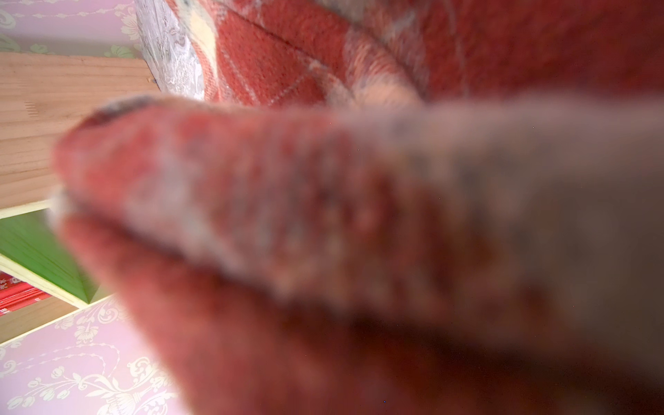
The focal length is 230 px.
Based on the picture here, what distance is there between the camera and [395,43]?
0.08m

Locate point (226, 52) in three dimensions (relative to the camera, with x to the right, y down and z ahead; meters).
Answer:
(-0.055, -0.073, 0.121)

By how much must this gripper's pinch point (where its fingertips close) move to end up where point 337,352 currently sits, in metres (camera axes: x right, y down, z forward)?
(0.001, -0.016, -0.036)

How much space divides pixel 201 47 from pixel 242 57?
0.195 ft

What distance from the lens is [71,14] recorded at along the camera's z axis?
12.06 inches

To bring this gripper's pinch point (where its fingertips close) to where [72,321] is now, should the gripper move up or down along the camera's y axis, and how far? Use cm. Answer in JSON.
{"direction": "down", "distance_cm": 26.2}

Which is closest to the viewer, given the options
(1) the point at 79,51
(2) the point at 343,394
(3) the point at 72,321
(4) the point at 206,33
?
(2) the point at 343,394

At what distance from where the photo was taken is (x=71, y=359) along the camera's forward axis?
0.63 m

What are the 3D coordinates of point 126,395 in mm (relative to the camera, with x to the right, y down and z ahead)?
(-582, 505, 657)

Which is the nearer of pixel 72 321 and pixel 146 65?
pixel 146 65

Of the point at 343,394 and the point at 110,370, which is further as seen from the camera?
the point at 110,370

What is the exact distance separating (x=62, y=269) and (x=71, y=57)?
345 mm

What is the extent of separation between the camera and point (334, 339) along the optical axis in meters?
0.06

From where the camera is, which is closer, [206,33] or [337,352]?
[337,352]

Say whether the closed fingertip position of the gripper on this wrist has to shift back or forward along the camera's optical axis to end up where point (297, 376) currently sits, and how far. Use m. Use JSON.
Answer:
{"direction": "back", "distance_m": 0.038}

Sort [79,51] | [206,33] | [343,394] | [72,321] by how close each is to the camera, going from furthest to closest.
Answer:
1. [72,321]
2. [79,51]
3. [206,33]
4. [343,394]

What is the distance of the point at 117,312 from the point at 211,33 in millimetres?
922

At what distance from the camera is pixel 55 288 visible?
37.5cm

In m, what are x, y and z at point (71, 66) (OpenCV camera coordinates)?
(-0.344, -0.169, 0.306)

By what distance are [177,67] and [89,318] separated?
81.2 centimetres

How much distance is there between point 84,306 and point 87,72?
43.6cm

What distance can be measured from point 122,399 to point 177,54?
0.88 metres

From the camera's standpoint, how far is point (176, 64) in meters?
0.27

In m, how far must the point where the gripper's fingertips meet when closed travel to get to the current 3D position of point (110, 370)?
0.93

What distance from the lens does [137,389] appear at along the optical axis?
2.204ft

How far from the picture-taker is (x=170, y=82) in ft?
1.00

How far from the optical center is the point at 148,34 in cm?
31.0
